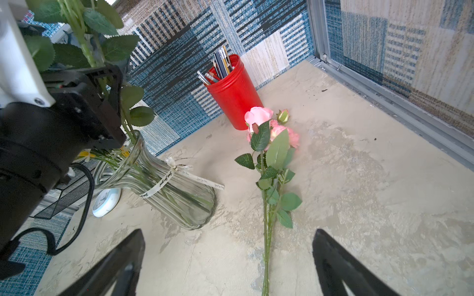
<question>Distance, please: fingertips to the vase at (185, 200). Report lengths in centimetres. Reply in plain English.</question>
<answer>The distance from the fingertips to the vase at (185, 200) is 24.7 cm.</answer>
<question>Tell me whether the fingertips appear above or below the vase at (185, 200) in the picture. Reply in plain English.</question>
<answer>In the picture, the fingertips are below the vase at (185, 200).</answer>
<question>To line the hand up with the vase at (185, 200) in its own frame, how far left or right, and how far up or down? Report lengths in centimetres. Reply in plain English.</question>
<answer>In the end effector's frame, pointing the fingers straight at the vase at (185, 200) calls for a shift of 9.6 cm left and 14.1 cm down.</answer>
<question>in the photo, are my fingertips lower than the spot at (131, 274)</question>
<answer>No.</answer>
